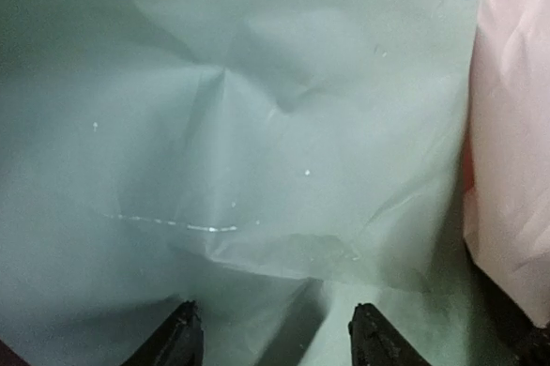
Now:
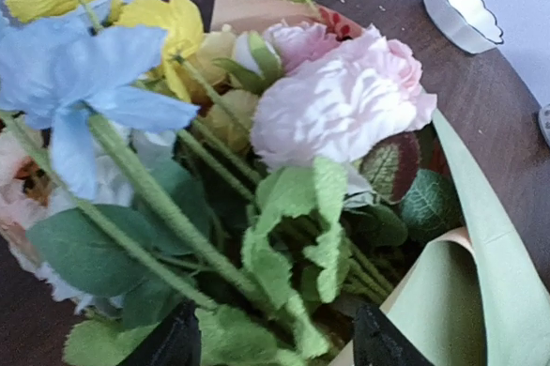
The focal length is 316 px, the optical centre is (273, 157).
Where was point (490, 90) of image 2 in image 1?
out of view
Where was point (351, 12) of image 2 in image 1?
out of view
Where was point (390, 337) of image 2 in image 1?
on the gripper
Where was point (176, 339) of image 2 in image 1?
on the gripper
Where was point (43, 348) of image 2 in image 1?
out of view
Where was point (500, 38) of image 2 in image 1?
out of view
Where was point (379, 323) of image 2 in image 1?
on the gripper
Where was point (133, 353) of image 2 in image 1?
on the gripper
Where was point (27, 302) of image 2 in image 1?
out of view
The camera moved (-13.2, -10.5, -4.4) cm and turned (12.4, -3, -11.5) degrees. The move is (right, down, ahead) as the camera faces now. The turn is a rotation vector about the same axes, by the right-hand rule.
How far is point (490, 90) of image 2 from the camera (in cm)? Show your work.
Match in image 1: out of view, so can't triangulate
Depth ≈ 36.0 cm
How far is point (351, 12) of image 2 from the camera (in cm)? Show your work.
Match in image 1: out of view, so can't triangulate
Depth ≈ 31.1 cm
